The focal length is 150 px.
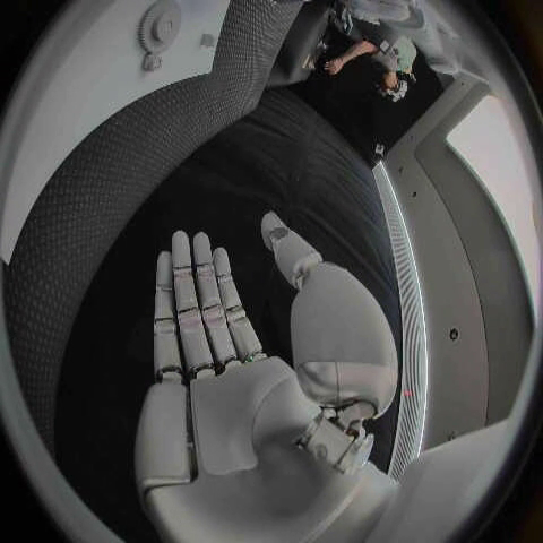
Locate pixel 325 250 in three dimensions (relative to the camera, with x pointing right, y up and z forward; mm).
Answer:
(401, 114, 1019)

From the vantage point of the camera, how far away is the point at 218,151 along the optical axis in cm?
81.1

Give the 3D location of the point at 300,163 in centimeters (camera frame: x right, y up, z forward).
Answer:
(28.4, 74.8, 118.8)

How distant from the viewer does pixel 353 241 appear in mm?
1264

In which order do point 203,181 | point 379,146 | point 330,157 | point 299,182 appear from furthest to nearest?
point 379,146 → point 330,157 → point 299,182 → point 203,181

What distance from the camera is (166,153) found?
232 millimetres

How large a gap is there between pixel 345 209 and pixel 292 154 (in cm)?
66.8

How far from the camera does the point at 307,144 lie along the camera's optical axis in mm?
1384

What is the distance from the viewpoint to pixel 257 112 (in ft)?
3.765

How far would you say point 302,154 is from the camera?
1.260 metres

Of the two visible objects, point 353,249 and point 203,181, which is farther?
point 353,249

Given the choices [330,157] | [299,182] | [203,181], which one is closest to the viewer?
[203,181]

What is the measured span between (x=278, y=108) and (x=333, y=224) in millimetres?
1290

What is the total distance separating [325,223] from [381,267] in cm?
95.9

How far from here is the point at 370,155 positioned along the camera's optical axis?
2.546 m

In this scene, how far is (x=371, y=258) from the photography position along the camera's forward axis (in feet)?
4.492

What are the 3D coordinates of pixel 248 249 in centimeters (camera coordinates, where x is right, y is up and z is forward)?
(-9.3, 8.3, 72.8)

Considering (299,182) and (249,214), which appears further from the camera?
(299,182)

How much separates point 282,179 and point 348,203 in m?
0.878

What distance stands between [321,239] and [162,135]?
1.019m

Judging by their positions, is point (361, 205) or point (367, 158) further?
point (367, 158)

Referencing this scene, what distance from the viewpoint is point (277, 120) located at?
4.151 feet

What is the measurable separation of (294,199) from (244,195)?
0.375 m
